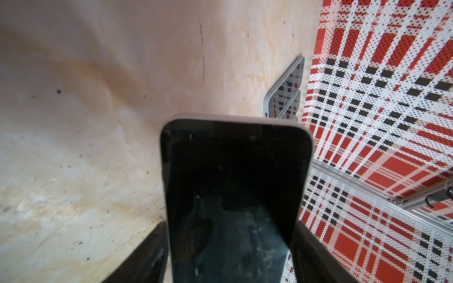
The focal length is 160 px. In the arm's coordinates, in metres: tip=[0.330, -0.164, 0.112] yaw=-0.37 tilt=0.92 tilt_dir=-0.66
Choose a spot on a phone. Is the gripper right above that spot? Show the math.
Phone: pixel (219, 247)
Where the gripper would land: (228, 232)
Offset right in the image ≈ -0.008 m
Offset up in the image ≈ -0.001 m
Image right, in the arm's axes = (cos(yaw), sin(yaw)) = (cos(-0.37), sin(-0.37)) = (0.932, -0.362)
Image up, in the arm's axes = (-sin(yaw), cos(yaw)) = (0.362, 0.932)
Move = offset right × image right + offset up × image up = -0.008 × (0.932, -0.362) + (-0.001) × (0.362, 0.932) = (-0.008, 0.002) m
New position = tip + move = (0.330, -0.164) + (-0.008, 0.002) = (0.322, -0.162) m
Length of the move = √((-0.008)² + 0.002²) = 0.008 m
Lined up (within 0.02 m)? 0.008 < 0.02, so yes
